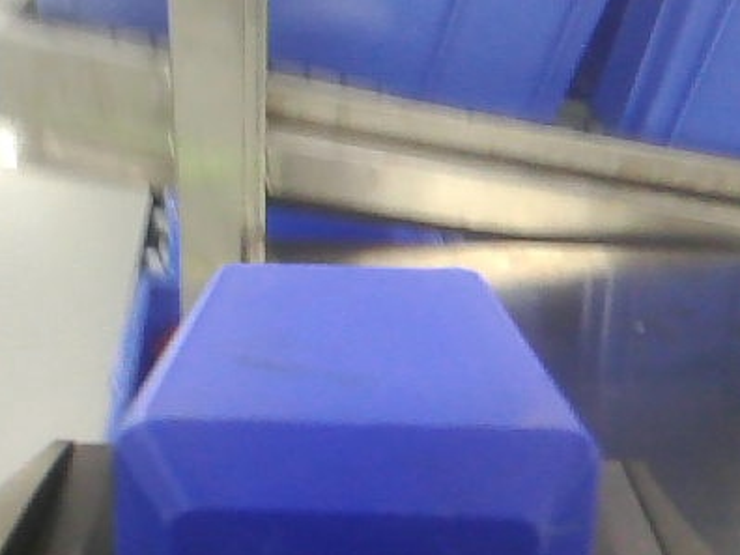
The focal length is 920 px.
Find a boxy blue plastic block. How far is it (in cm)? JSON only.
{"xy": [355, 468], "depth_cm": 7.8}
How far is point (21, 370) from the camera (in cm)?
169.7
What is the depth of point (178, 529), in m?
0.076
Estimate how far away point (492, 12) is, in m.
0.735
